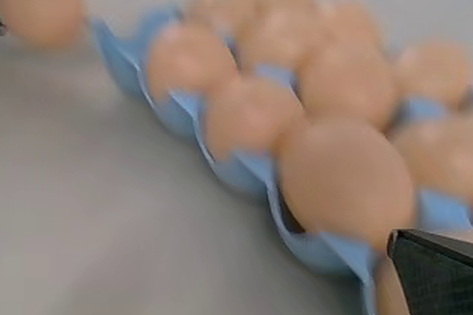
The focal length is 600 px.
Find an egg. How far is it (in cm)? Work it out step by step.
Location: (344, 178)
Endpoints: (277, 161), (414, 198)
Size in pixels = √((414 - 277)² + (198 - 161)²) = 142 px
Physical size ≈ 4.9 cm
Depth = focal length × physical size / size in pixels = 600 × 4.9 / 142 = 20.7 cm
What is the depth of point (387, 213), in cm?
20.2
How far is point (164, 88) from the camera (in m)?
0.257
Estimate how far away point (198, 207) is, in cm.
26.1
